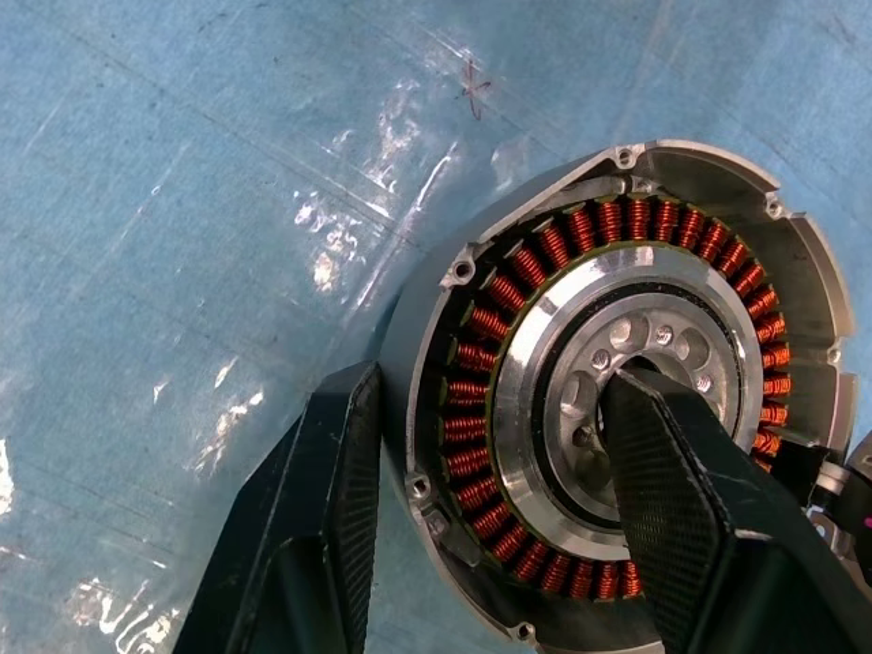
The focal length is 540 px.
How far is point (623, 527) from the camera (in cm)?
9.1
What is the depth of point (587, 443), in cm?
9.8
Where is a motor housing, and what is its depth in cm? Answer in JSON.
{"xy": [570, 395], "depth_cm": 9.7}
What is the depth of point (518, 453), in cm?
9.5
